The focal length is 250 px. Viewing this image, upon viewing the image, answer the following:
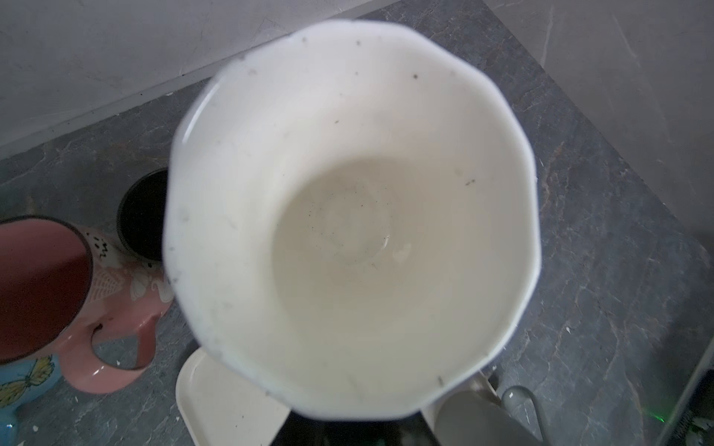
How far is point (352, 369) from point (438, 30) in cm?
54.5

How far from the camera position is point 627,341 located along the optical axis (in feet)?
1.133

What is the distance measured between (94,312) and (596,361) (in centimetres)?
53.5

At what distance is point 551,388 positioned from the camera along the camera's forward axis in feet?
1.022

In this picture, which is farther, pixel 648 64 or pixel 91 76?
pixel 648 64

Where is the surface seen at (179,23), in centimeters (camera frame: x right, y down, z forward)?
(-22.5, -22.2, 31.6)

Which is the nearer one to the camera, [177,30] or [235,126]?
[235,126]

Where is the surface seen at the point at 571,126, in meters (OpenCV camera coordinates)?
(0.381, -0.141, 0.443)

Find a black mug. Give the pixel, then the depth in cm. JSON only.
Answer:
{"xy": [143, 216], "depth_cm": 22.1}

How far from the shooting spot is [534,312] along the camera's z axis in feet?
1.102

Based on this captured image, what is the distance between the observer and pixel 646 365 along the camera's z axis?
0.339 meters

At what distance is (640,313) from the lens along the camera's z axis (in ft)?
1.184

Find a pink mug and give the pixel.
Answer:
(46, 286)

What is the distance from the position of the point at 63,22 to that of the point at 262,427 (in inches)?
17.15

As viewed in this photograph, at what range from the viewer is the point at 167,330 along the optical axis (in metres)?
0.266

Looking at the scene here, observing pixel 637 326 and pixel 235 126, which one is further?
pixel 637 326

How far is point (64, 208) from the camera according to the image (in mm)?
281

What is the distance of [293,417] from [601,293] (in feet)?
1.572

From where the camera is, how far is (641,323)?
1.170ft
